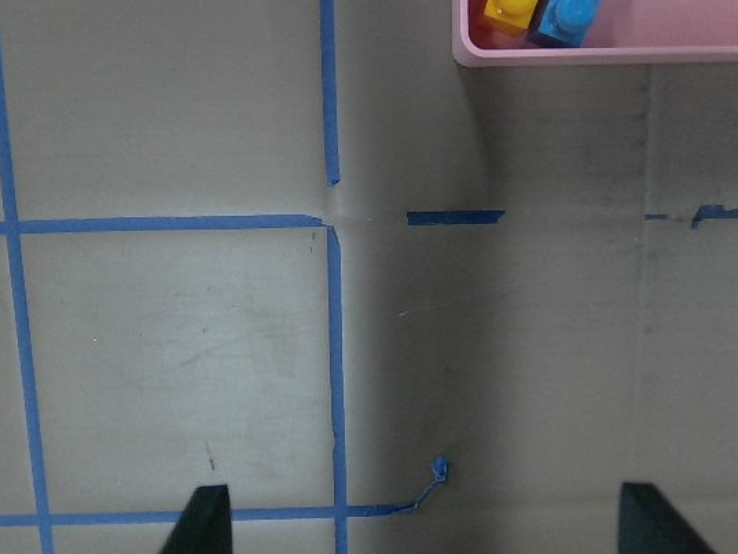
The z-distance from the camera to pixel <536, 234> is 49 cm.
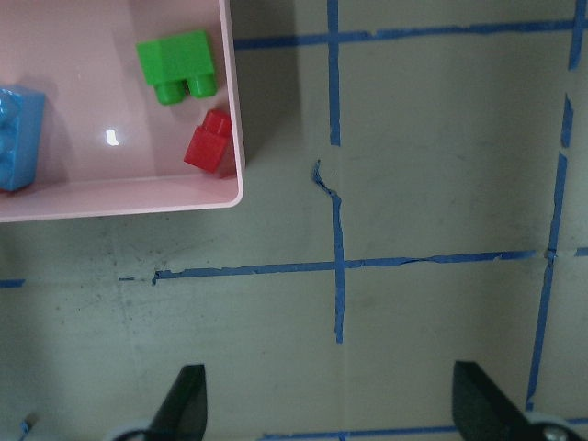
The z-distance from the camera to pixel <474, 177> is 45 cm.
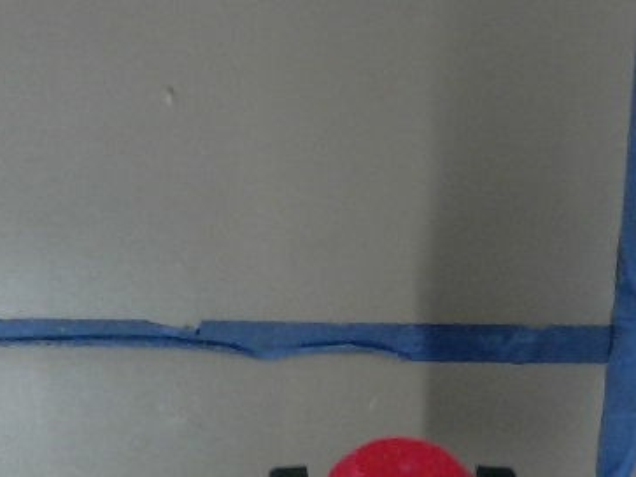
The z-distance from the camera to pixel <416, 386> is 21 cm.
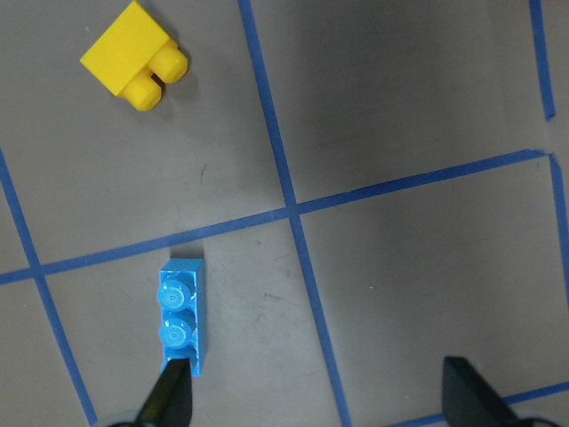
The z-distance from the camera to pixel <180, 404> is 13 cm.
